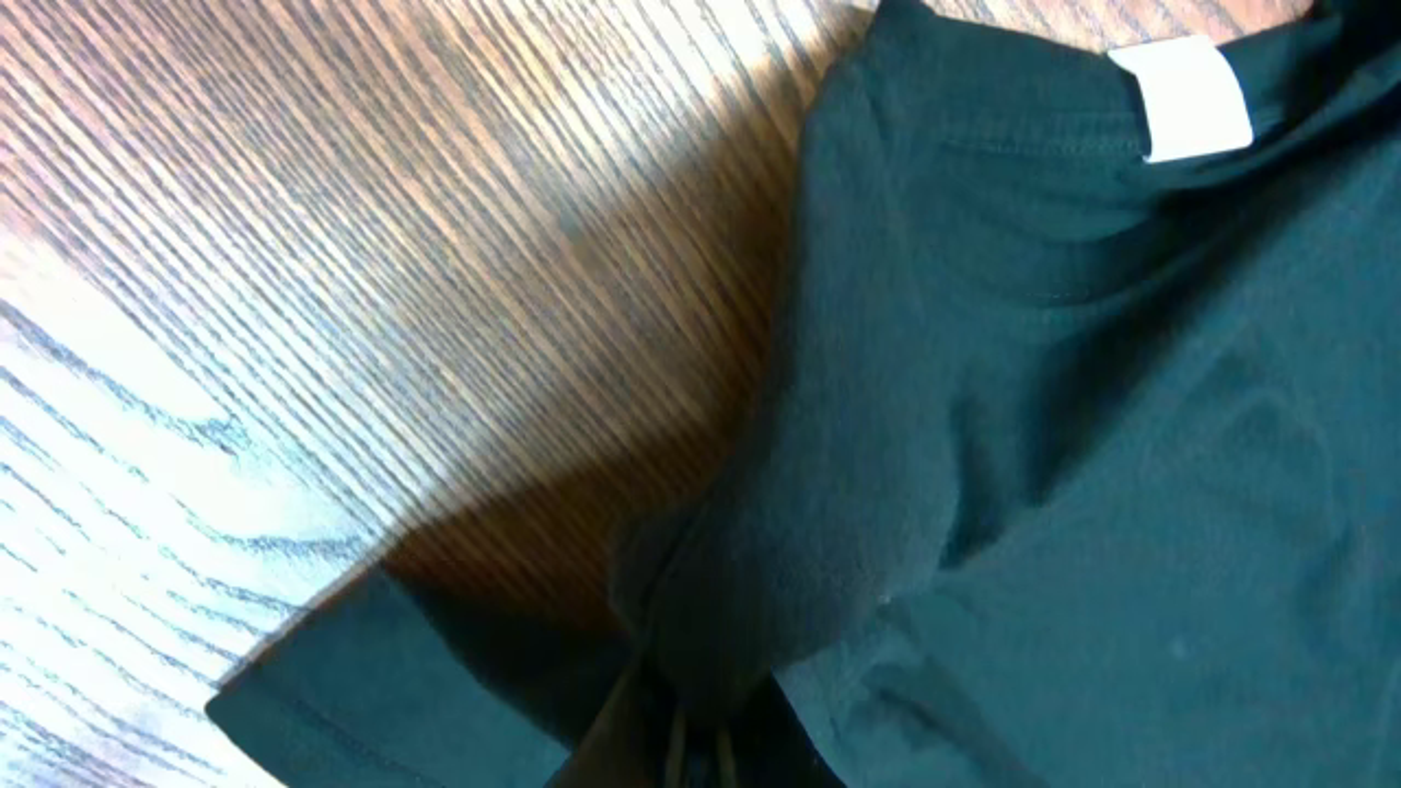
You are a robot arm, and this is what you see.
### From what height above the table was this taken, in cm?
17

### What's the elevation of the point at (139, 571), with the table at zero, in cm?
0

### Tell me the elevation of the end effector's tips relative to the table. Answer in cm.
9

